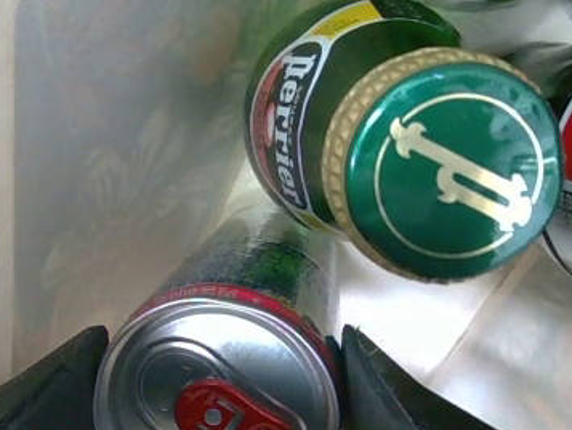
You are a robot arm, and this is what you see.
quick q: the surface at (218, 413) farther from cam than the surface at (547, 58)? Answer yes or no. No.
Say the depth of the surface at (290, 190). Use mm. 138 mm.
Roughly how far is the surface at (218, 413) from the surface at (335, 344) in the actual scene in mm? 30 mm.
